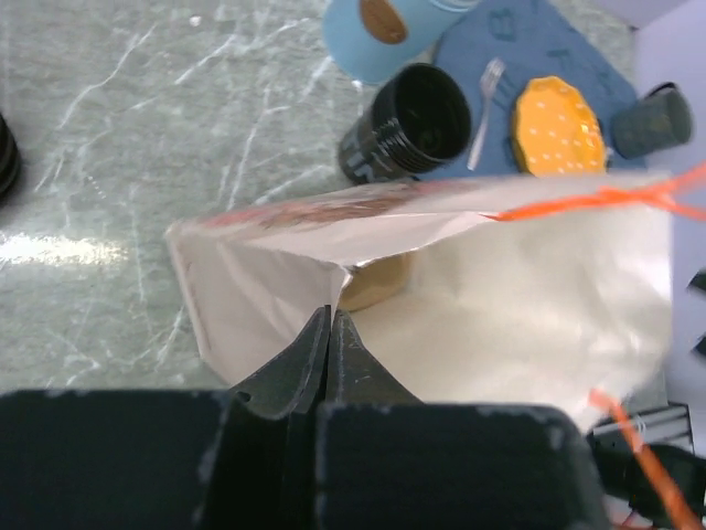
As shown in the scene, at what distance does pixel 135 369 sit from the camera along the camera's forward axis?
348 mm

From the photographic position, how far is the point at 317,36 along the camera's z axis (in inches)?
18.40

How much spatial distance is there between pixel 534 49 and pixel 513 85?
9.0 centimetres

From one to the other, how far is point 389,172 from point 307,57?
6.63 inches

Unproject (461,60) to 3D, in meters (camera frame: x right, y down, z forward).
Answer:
(0.144, -0.272, 0.562)

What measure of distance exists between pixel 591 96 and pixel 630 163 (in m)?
0.143

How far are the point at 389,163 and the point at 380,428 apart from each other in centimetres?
37.3

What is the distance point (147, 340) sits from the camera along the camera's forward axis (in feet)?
1.162

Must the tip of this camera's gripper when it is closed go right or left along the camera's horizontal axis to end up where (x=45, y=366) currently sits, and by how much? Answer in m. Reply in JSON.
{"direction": "left", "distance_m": 0.223}

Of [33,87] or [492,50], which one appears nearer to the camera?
[33,87]

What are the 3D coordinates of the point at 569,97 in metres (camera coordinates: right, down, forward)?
(0.334, -0.260, 0.654)

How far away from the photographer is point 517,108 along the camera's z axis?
1.941ft

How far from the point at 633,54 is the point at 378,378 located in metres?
0.999

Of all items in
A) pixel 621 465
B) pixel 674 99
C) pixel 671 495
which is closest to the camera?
pixel 671 495

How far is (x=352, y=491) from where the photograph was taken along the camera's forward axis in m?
0.029

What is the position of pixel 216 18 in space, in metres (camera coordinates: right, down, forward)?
(-0.131, -0.242, 0.415)

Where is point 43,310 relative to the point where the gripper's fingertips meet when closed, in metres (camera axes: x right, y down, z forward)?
(-0.226, 0.015, 0.173)

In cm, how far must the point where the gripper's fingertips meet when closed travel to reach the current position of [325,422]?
11.6

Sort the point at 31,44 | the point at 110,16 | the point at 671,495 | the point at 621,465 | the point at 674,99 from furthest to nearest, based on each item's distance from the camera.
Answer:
the point at 674,99 → the point at 621,465 → the point at 671,495 → the point at 110,16 → the point at 31,44

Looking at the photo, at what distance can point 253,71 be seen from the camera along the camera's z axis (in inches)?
16.80

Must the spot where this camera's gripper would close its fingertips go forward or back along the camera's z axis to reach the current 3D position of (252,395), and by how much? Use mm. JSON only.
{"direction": "back", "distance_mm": 73}

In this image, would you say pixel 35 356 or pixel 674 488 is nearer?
pixel 35 356

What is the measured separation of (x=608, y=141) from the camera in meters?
0.724

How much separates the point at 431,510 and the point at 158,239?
38.1 centimetres

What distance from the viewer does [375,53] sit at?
442mm

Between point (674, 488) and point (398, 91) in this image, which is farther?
point (674, 488)

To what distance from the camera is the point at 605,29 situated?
77.1 centimetres
